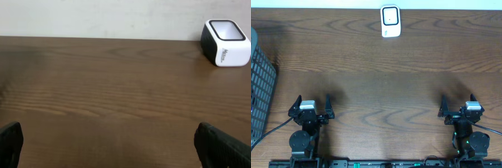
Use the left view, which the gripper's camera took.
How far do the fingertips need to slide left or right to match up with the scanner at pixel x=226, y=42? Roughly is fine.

With respect to the gripper tips, the lateral displacement of the scanner at pixel x=226, y=42 is 28 cm right.

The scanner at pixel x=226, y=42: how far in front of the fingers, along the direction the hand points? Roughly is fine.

The gripper's remaining advance to be level with the scanner at pixel x=226, y=42 is 34 cm.

